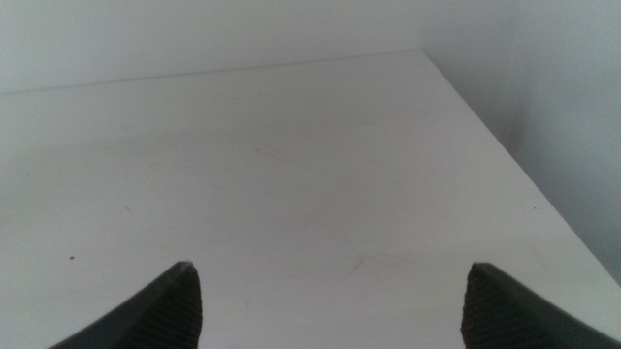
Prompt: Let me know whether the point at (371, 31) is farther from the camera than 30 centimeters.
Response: yes

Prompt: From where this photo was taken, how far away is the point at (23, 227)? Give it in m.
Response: 0.379 meters, roughly.

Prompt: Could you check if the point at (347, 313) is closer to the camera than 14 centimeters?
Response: no

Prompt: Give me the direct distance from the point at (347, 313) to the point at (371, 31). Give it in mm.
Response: 455 millimeters

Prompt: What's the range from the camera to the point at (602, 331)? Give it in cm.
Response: It's about 25.7 centimeters away.

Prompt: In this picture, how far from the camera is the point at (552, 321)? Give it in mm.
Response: Roughly 85 millimeters from the viewpoint.

